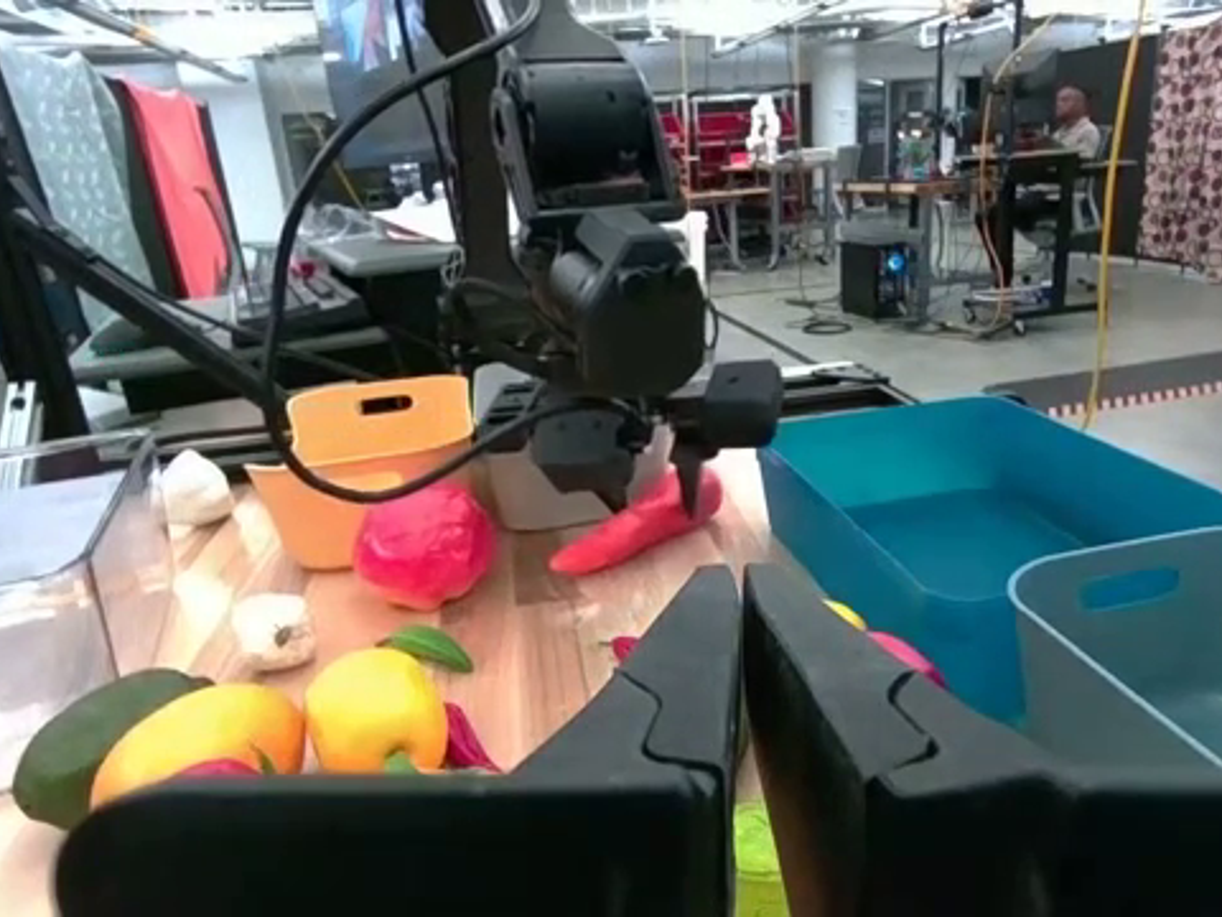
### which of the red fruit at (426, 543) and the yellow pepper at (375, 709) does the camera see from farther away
The red fruit, by depth.

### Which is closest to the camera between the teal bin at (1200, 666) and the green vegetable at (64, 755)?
It's the green vegetable.

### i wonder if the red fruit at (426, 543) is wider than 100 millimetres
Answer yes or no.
no

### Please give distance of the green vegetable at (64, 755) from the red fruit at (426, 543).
It comes to 196 millimetres.

